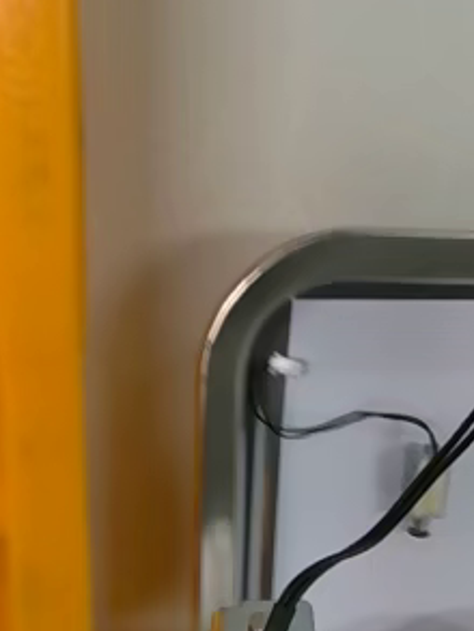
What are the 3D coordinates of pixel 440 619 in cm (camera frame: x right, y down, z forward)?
(6.8, 10.2, 27.5)

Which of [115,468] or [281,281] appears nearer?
[281,281]

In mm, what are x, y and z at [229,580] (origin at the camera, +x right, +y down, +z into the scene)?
(-2, 74, 231)

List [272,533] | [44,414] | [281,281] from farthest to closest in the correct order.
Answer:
[272,533], [281,281], [44,414]

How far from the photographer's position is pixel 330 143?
23.6cm

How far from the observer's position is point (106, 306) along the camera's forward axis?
238 mm

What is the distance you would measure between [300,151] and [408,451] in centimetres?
9.6

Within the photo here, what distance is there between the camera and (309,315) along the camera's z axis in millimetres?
241

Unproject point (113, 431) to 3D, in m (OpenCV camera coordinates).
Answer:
(-0.036, 0.034, 0.247)

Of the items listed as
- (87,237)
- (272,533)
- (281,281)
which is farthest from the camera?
(272,533)

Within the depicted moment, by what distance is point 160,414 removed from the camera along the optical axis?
0.247 metres

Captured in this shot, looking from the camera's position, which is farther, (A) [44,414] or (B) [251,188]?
(B) [251,188]

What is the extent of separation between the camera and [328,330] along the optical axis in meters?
0.244

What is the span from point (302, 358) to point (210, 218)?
48 millimetres

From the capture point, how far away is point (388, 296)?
0.796ft

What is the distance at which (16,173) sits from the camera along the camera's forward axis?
0.529 ft

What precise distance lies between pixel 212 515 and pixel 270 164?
0.097 m

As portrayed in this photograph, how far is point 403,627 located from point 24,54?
8.37 inches

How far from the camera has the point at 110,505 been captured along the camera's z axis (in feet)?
0.826

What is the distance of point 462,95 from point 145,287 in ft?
0.340

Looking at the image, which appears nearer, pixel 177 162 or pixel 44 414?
pixel 44 414

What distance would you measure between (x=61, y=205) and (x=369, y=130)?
0.347 ft

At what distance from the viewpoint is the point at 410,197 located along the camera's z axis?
24.3 centimetres
